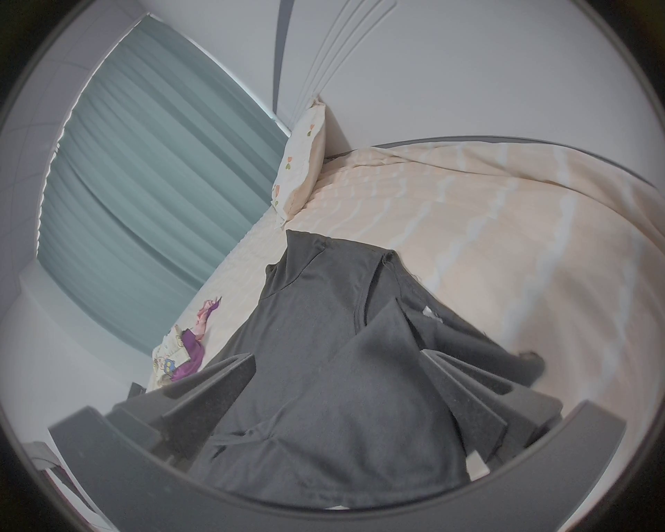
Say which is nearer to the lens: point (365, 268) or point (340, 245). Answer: Point (365, 268).
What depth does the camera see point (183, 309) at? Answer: 154 centimeters.
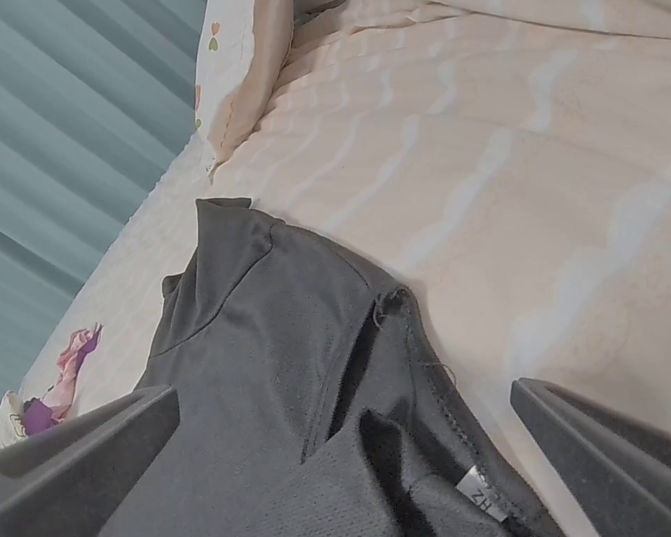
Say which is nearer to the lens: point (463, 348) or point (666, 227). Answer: Point (666, 227).
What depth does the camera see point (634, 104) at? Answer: 11 centimeters.
